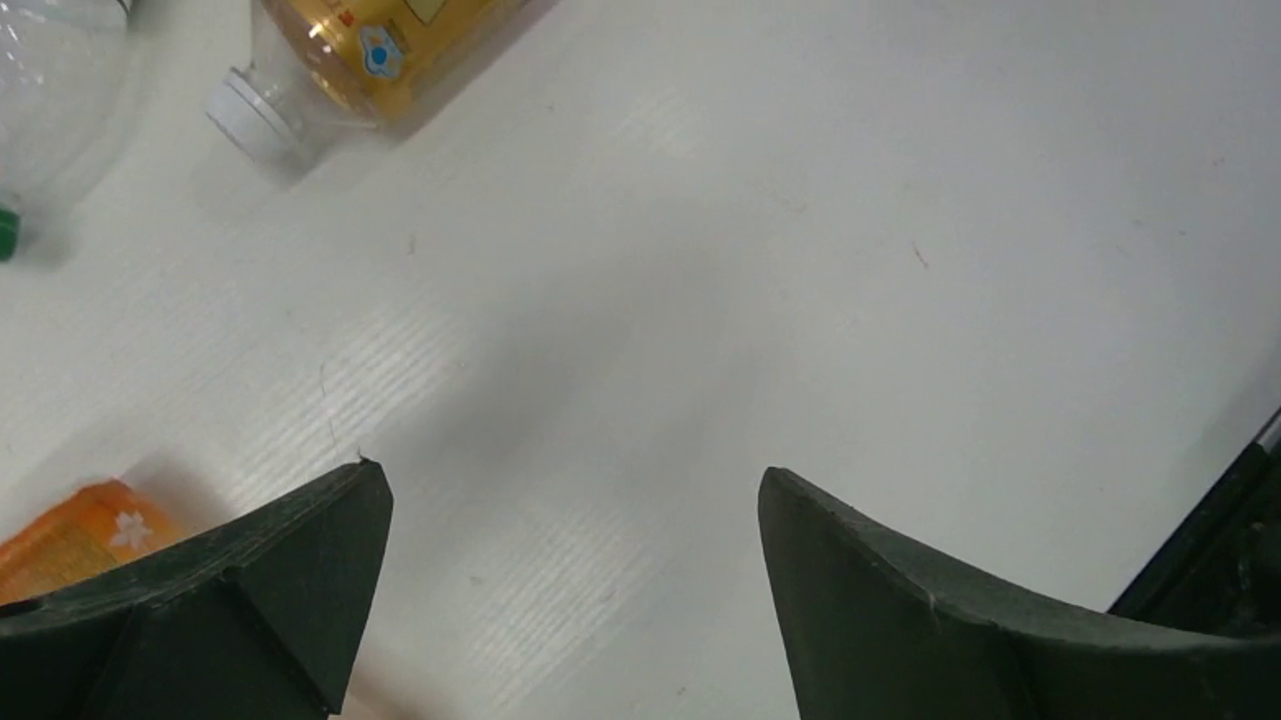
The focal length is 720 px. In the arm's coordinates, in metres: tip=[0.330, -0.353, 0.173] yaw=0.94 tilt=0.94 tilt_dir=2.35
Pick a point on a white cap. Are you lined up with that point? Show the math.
White cap: at (242, 114)
Going straight down, the gripper lands at: (509, 452)
Error right in the picture: about -0.098 m
Error up in the picture: about 0.122 m
Picture right, in the arm's axes = (cos(yaw), sin(yaw)) = (cos(0.94), sin(0.94)) = (0.590, 0.808)
Picture up, in the arm's axes = (-sin(yaw), cos(yaw)) = (-0.808, 0.590)
Move = error right * picture right + error up * picture up = -0.098 * (0.590, 0.808) + 0.122 * (-0.808, 0.590) = (-0.156, -0.007) m
Goal = tip + move = (0.330, -0.353) + (-0.156, -0.007) = (0.174, -0.360) m
Length of the move = sqrt((-0.156)^2 + (-0.007)^2) = 0.156 m
Lined up (within 0.02 m)? 0.156 >= 0.02, so no
